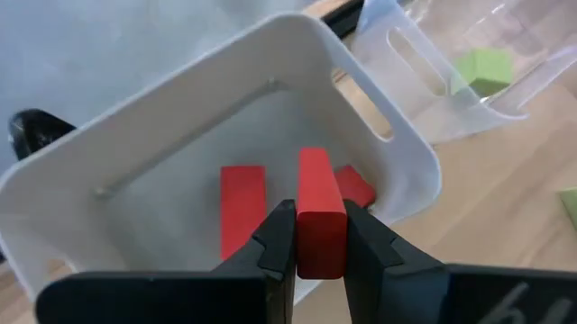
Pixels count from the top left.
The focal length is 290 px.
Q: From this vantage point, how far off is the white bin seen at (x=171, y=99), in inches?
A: around 6.5 in
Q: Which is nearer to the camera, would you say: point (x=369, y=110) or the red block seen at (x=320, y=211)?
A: the red block seen at (x=320, y=211)
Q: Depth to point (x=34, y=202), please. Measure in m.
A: around 0.146 m
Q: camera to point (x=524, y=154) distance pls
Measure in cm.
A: around 25.0 cm
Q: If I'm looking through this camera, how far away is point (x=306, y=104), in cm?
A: around 23.4 cm
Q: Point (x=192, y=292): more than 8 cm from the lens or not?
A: no
